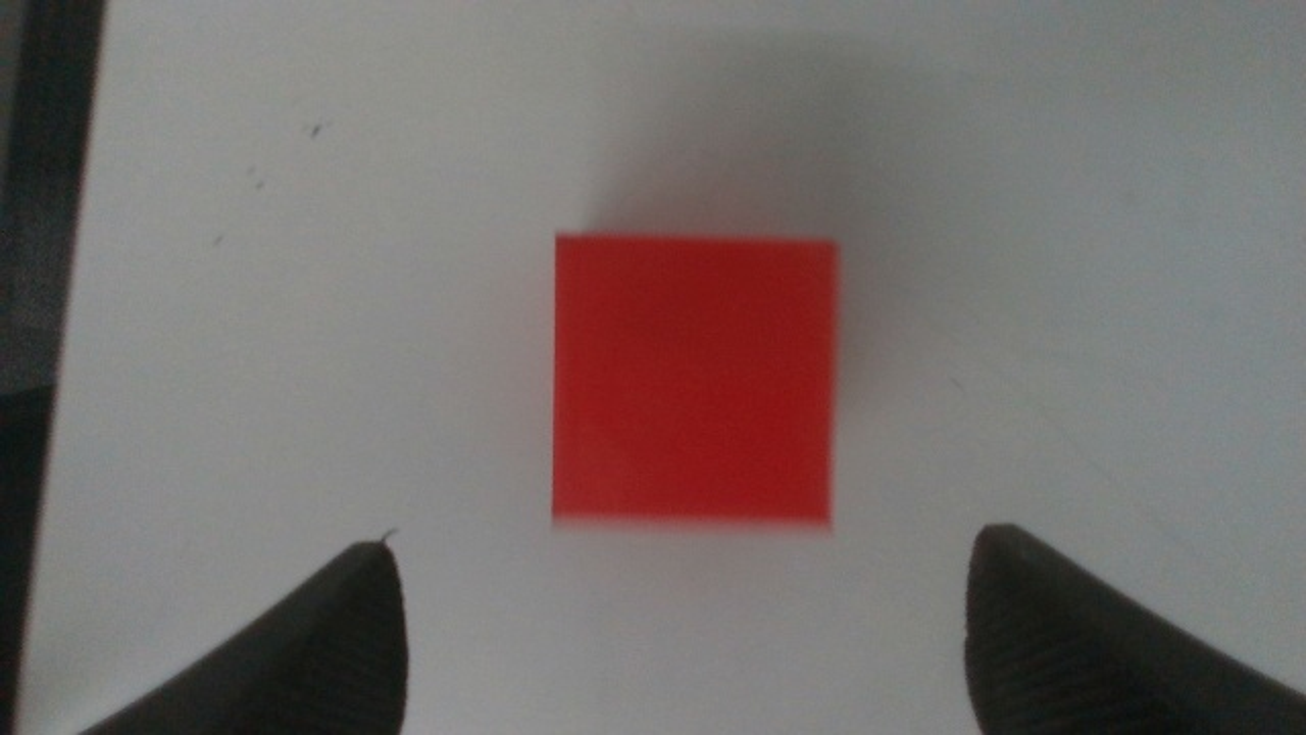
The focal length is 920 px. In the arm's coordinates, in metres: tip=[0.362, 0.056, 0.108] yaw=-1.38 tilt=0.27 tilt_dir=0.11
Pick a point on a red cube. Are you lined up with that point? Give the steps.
Red cube: pixel (696, 315)
Spot straight below the gripper: (678, 508)
Gap right in the image ~ 0.004 m
Gap up in the image ~ 0.033 m
Image right, in the arm's axes = (cos(yaw), sin(yaw)) = (cos(-1.38), sin(-1.38)) = (0.190, -0.982)
Image up, in the arm's axes = (-sin(yaw), cos(yaw)) = (0.982, 0.190)
Move = gap right * image right + gap up * image up = 0.004 * (0.190, -0.982) + 0.033 * (0.982, 0.190) = (0.033, 0.002) m
Target = tip + move = (0.362, 0.056) + (0.033, 0.002) = (0.395, 0.058) m
Length of the move = sqrt(0.033**2 + 0.002**2) = 0.033 m
Lined up (within 0.02 m)? 0.033 >= 0.02, so no
